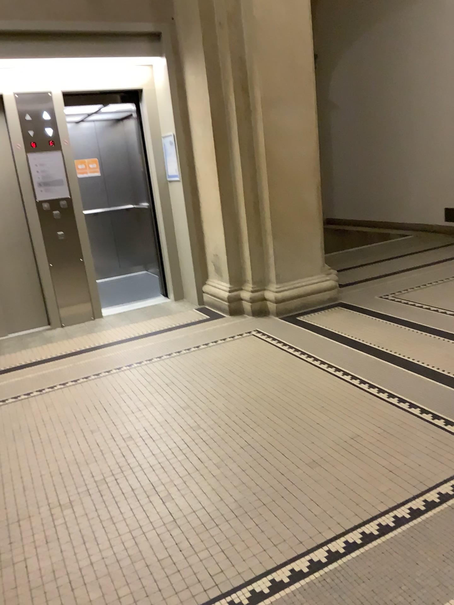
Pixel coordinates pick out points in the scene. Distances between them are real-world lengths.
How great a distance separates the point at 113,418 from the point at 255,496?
117 cm

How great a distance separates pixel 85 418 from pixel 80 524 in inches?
39.3

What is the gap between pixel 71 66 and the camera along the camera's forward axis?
4617mm

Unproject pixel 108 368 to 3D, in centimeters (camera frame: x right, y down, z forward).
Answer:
(-89, 55, 380)

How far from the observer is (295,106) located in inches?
174

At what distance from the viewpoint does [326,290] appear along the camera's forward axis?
488 cm

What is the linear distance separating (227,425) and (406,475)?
3.24 feet

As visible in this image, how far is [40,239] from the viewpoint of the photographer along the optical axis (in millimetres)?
4809

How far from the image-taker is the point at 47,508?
87.8 inches

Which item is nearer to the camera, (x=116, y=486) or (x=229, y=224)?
(x=116, y=486)

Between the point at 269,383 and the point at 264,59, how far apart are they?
2.70 m

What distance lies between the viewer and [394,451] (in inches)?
92.4

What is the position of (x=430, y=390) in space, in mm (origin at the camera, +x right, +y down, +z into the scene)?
(1182, 544, 2910)

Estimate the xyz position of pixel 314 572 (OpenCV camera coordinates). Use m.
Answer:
(0.30, 0.94, 1.72)

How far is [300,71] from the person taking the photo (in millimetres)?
4418

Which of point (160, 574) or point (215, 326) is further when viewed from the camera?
point (215, 326)

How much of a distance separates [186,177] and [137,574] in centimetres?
385

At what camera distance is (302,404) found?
9.57 feet

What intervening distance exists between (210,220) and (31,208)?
1.71m

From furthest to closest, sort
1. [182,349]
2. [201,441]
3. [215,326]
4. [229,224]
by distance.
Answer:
[229,224]
[215,326]
[182,349]
[201,441]

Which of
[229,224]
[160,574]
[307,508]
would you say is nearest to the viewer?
[160,574]

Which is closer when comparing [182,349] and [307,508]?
[307,508]

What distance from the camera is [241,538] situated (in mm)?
1915
